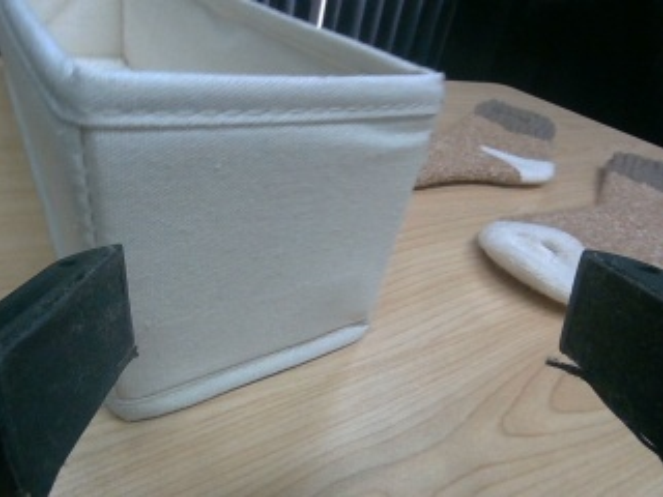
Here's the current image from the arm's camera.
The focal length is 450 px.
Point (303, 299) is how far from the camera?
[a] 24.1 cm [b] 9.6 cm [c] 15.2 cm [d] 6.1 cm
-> [c]
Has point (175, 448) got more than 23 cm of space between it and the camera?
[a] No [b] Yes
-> [a]
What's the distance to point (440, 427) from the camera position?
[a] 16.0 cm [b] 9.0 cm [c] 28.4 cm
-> [a]
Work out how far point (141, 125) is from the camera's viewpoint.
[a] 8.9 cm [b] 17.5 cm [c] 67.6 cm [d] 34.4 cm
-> [a]
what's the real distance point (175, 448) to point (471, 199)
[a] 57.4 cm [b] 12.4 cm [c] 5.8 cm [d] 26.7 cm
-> [d]
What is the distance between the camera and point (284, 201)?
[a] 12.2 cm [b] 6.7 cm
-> [a]
